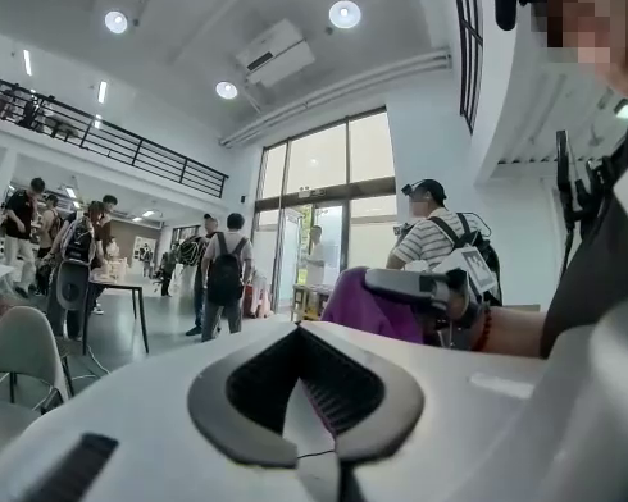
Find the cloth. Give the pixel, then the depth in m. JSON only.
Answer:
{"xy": [371, 306], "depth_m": 0.190}

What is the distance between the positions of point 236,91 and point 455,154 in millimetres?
4540

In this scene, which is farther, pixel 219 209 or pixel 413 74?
pixel 219 209

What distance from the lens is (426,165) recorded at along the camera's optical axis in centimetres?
264.6

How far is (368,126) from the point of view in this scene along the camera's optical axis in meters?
3.418

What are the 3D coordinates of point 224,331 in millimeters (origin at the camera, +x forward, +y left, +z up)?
(2686, 1319, -1248)

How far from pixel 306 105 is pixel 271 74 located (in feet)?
3.349

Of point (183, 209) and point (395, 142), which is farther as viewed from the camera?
point (183, 209)

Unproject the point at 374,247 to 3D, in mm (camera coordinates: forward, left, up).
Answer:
(3293, -1042, 46)

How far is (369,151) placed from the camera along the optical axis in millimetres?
3374

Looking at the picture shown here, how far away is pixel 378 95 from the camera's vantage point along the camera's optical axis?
3.119m

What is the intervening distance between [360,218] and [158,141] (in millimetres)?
4931

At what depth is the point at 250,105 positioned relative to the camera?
3.941 meters

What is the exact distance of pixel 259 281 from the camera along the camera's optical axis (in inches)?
140.48

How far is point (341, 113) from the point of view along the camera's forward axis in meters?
3.612

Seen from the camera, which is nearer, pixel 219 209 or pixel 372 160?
pixel 372 160

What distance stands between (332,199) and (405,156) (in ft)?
4.898

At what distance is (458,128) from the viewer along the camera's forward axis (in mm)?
2339
